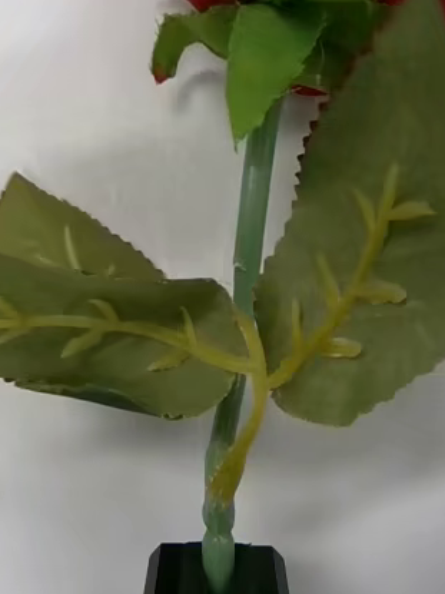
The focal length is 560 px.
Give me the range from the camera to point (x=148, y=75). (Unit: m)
Its depth is about 0.14 meters.
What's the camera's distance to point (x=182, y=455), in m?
Somewhere near 0.12 meters.
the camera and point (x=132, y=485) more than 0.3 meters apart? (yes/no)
No
